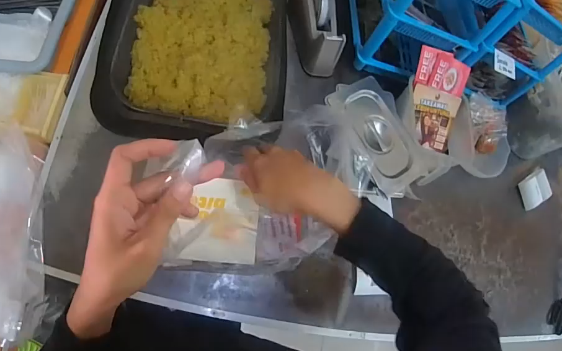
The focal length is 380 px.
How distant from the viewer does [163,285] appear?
1.826 ft

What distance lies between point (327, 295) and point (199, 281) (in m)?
0.209

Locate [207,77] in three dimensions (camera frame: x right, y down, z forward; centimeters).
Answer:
(-11.6, -15.9, 60.1)

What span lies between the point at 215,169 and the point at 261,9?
19.51 inches

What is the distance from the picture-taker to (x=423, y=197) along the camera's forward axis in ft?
2.336

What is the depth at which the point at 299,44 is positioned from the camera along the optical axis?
715 mm

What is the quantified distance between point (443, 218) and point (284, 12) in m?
0.507

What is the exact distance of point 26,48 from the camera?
1.763ft

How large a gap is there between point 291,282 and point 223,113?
11.34 inches

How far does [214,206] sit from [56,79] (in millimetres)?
335

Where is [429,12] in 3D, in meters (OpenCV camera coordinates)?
(0.309, -0.300, 0.660)

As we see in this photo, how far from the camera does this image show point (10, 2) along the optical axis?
54.8cm

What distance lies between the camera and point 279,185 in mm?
411

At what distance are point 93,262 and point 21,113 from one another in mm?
443

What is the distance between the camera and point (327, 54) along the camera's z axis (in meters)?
0.658

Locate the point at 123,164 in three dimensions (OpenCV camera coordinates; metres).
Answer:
(-0.120, -0.008, 0.275)

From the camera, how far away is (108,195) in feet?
0.841

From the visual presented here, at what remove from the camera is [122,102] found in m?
0.544
